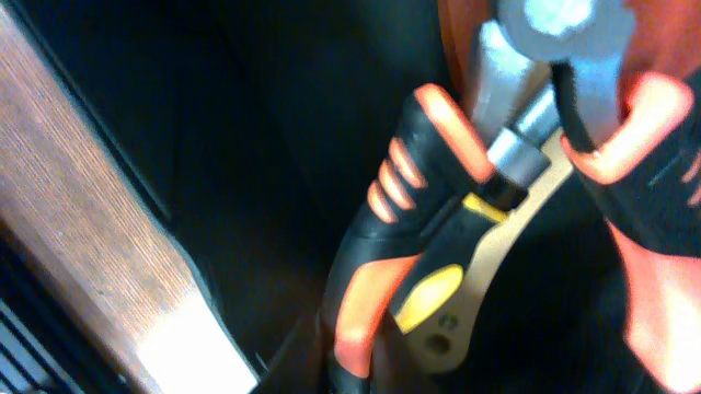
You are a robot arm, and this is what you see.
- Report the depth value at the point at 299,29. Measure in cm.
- The depth is 13.2 centimeters.
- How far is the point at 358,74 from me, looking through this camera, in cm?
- That's 13.3 centimeters.
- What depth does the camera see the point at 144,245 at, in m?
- It's about 0.184 meters away.
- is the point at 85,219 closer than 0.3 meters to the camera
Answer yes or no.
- Yes.
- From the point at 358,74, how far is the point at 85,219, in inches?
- Estimated: 6.4 inches.
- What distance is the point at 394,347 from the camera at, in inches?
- I'd estimate 2.7 inches.
